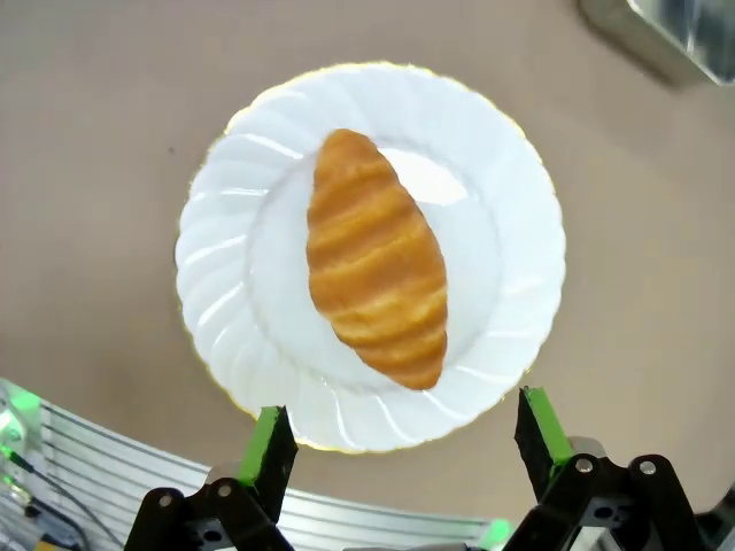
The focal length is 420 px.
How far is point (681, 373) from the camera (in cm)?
29.1
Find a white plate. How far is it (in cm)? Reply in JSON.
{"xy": [465, 161], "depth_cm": 21.7}
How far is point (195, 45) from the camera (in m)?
0.192
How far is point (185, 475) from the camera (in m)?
0.413
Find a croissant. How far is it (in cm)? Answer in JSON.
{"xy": [373, 255], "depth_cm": 19.1}
